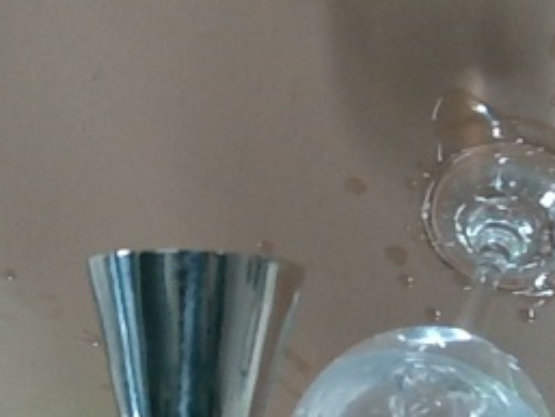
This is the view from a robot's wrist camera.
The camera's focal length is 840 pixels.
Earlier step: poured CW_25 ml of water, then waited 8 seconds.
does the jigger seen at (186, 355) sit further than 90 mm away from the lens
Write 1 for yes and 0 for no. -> 1
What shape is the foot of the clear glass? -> Round
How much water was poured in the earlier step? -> CW_25 ml
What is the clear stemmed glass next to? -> A shiny metal cup
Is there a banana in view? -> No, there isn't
